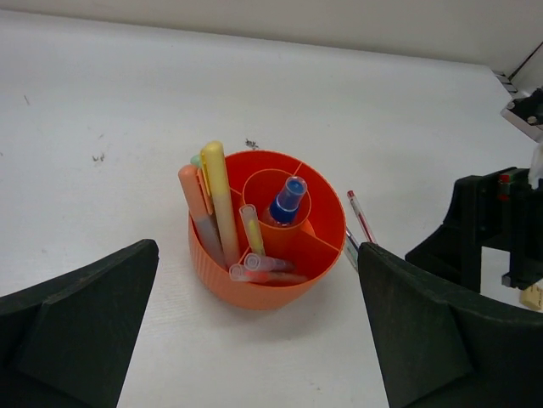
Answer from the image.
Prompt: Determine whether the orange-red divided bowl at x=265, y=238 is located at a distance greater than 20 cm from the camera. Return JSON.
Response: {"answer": true}

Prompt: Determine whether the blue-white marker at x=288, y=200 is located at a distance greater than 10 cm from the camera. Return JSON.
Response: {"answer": true}

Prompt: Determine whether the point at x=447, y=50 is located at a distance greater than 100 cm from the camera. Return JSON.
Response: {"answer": false}

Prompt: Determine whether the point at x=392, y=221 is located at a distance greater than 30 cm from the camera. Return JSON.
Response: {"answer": true}

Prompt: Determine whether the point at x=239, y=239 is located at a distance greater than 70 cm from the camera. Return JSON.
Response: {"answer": false}

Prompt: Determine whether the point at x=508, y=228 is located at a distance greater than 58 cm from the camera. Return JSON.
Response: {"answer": false}

